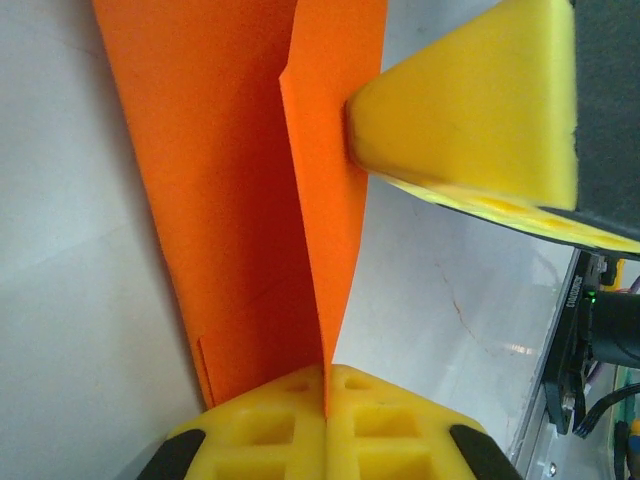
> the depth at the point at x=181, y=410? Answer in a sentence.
The distance from the camera to the point at x=181, y=410 is 2.9 in.
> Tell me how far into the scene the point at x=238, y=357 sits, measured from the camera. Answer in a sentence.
The z-distance from the camera to the point at x=238, y=357 is 3.1 in.
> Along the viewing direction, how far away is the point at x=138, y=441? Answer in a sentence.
The distance between the lens and the point at x=138, y=441 is 2.6 in.
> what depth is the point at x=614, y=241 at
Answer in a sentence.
The point at x=614, y=241 is at a depth of 2.8 in.
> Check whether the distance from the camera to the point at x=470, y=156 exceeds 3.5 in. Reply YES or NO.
NO
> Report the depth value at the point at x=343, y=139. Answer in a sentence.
In camera coordinates, the point at x=343, y=139 has a depth of 3.0 in.
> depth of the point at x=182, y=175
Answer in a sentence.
The point at x=182, y=175 is at a depth of 2.6 in.
